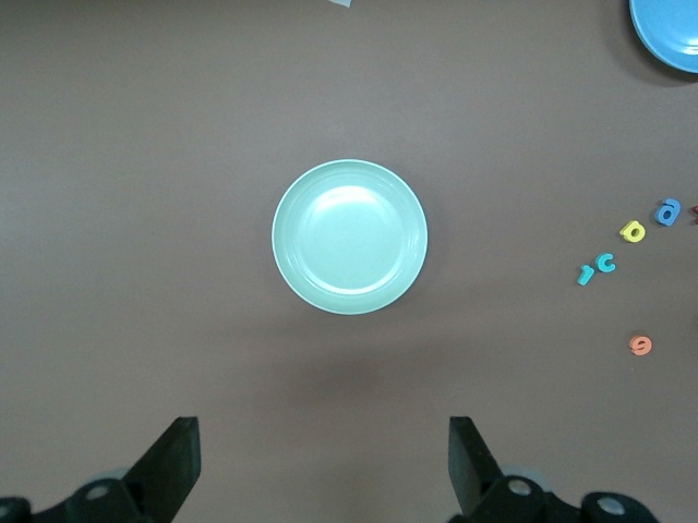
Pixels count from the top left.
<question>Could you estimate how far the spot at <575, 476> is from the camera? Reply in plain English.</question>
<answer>The spot at <575, 476> sits 60.0 centimeters from the camera.</answer>
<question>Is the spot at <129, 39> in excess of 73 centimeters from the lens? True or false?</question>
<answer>false</answer>
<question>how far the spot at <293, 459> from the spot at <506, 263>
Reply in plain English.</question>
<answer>A string stretched from the spot at <293, 459> to the spot at <506, 263> would measure 40.5 centimeters.</answer>
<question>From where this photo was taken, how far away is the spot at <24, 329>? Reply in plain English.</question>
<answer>The camera's distance to the spot at <24, 329> comes out to 58.5 centimeters.</answer>
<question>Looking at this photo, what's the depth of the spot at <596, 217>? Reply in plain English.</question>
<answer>From where the picture was taken, the spot at <596, 217> is about 55.6 centimeters away.</answer>
